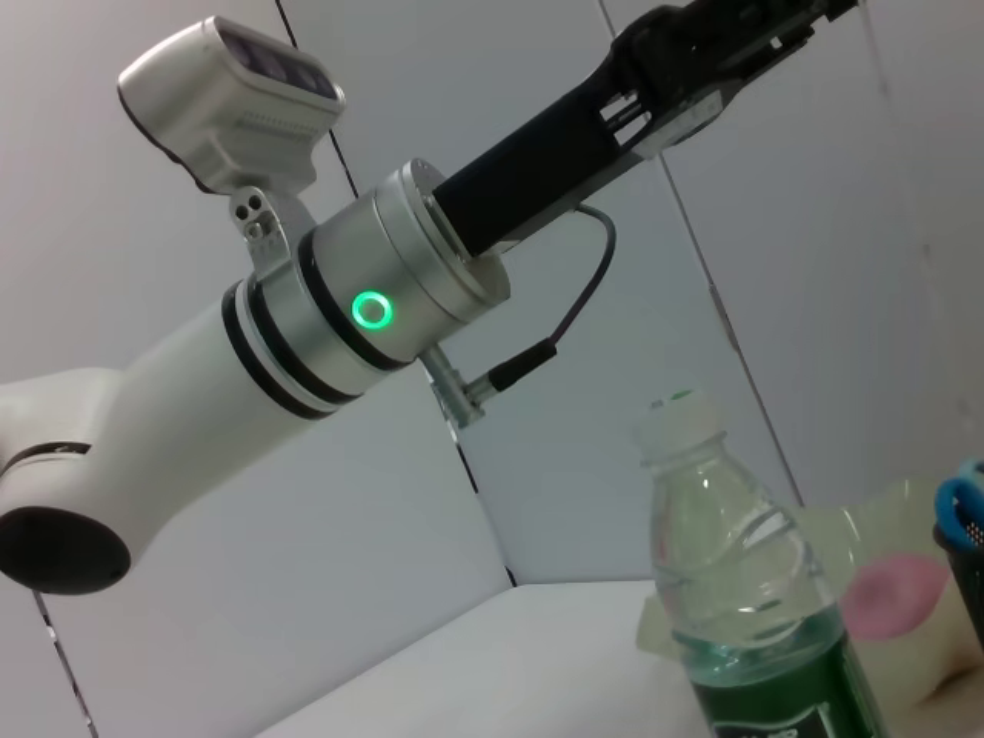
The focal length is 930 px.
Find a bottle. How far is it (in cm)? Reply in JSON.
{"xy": [766, 657], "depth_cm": 32.3}
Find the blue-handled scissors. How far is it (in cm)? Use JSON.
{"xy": [958, 495], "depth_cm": 32.3}
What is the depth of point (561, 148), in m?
0.317
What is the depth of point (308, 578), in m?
0.874
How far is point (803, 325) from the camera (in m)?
0.588
